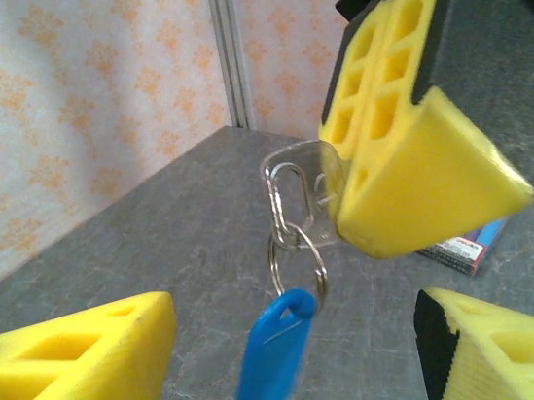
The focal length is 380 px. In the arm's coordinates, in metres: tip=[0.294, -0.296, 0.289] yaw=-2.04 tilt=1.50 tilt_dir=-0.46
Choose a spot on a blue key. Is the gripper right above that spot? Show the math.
Blue key: pixel (278, 354)
Spot straight below the gripper: (292, 309)
Gap right in the picture ≈ -0.005 m
Gap up in the picture ≈ -0.001 m
Picture right, in the arm's axes = (cos(yaw), sin(yaw)) = (cos(-2.04), sin(-2.04)) = (-0.452, -0.892)
Picture up, in the arm's axes = (-sin(yaw), cos(yaw)) = (0.892, -0.452)
Move = gap right · picture right + gap up · picture up = -0.005 · (-0.452, -0.892) + (-0.001) · (0.892, -0.452) = (0.001, 0.005) m
Target = tip + move = (0.294, -0.296) + (0.001, 0.005) = (0.295, -0.291) m
Distance to move = √(0.001² + 0.005²) = 0.005 m
Lined up (within 0.02 m)? 0.005 < 0.02, so yes
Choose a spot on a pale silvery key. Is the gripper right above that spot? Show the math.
Pale silvery key: pixel (291, 188)
Spot straight below the gripper: (292, 309)
Gap right in the picture ≈ 0.002 m
Gap up in the picture ≈ 0.010 m
Picture right, in the arm's axes = (cos(yaw), sin(yaw)) = (cos(-2.04), sin(-2.04)) = (-0.452, -0.892)
Picture up, in the arm's axes = (-sin(yaw), cos(yaw)) = (0.892, -0.452)
Move = gap right · picture right + gap up · picture up = 0.002 · (-0.452, -0.892) + 0.010 · (0.892, -0.452) = (0.008, -0.006) m
Target = tip + move = (0.294, -0.296) + (0.008, -0.006) = (0.302, -0.302) m
Distance to move = √(0.008² + (-0.006)²) = 0.010 m
Lined up (within 0.02 m)? 0.010 < 0.02, so yes
